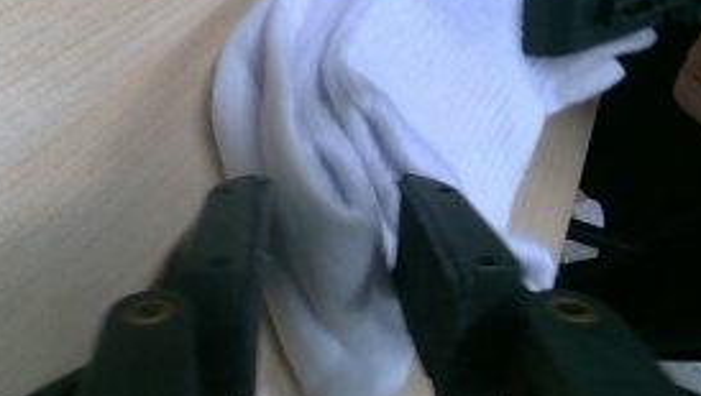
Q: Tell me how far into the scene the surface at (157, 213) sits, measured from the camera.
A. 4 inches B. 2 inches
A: A
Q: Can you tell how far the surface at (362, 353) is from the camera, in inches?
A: 4 inches.
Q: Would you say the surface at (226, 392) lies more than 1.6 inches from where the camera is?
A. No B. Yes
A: B
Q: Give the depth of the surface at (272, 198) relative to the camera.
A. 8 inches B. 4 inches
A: B
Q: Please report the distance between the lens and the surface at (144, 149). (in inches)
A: 4 inches.
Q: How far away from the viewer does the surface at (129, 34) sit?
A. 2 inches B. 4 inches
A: B
